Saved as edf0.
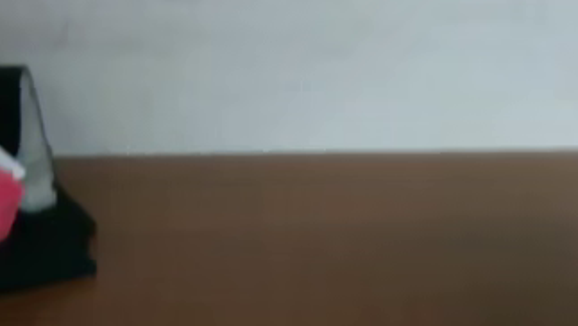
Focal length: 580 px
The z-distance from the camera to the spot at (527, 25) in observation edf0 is 61.0 centimeters.
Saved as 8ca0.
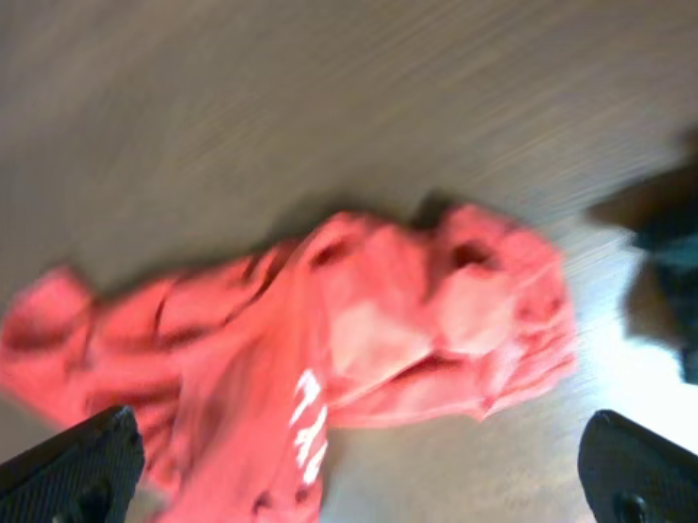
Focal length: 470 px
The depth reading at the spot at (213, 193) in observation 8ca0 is 38.3 centimeters.
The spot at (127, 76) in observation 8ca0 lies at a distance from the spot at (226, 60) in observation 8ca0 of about 8.4 centimeters.
